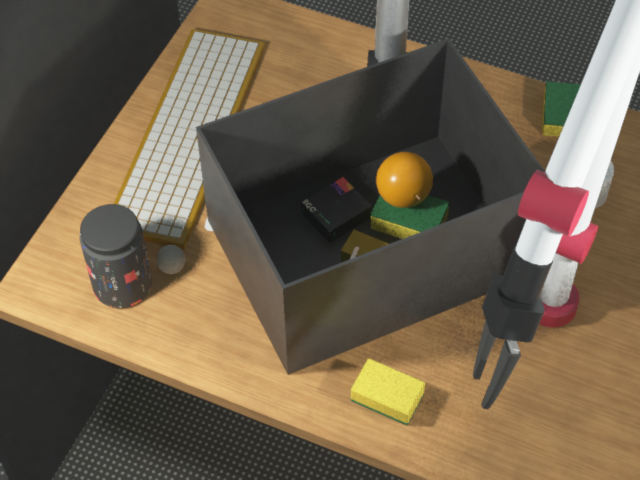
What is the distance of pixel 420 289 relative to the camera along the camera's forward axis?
6.080 ft

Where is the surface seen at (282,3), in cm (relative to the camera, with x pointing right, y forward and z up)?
(-6.5, 230.7, 41.1)

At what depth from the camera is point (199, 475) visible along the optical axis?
265.9cm

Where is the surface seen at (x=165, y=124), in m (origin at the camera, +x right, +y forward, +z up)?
(-0.248, 2.130, 0.185)

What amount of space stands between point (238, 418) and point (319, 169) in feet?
2.785

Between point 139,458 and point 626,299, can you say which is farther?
point 139,458

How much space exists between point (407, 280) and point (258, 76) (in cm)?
55.5

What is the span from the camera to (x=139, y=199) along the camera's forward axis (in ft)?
6.688

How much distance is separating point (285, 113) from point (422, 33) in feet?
5.015

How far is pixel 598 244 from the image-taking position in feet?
6.568

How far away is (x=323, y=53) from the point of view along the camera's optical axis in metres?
2.237

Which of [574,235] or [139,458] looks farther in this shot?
[139,458]

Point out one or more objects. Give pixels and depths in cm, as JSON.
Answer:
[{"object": "ball", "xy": [170, 259], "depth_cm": 194.6}]

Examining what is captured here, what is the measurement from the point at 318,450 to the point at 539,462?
954mm

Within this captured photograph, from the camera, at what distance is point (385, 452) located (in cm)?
180.3

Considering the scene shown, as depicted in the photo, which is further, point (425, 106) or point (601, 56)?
point (425, 106)

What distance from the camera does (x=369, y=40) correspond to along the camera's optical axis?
7.394 ft

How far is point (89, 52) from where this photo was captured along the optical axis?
7.185 feet
